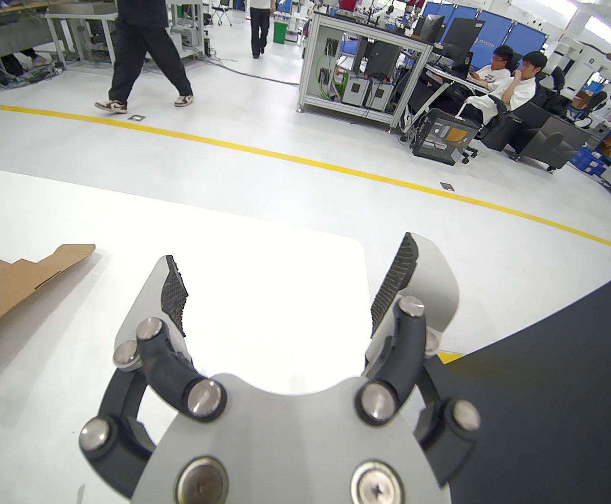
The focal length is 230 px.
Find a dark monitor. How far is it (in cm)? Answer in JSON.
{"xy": [463, 32], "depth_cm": 187.6}
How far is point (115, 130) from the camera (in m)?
1.86
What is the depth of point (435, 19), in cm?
235.5
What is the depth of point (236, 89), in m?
2.80
